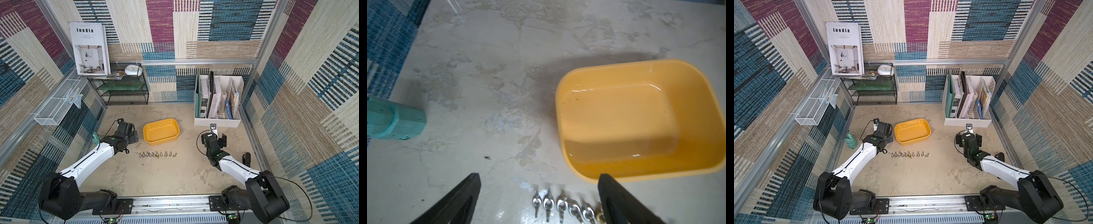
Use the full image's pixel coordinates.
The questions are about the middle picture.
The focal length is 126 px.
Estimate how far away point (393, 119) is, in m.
0.206
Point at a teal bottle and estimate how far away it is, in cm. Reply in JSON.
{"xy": [396, 118], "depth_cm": 20.7}
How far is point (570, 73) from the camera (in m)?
0.203
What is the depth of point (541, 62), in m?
0.281
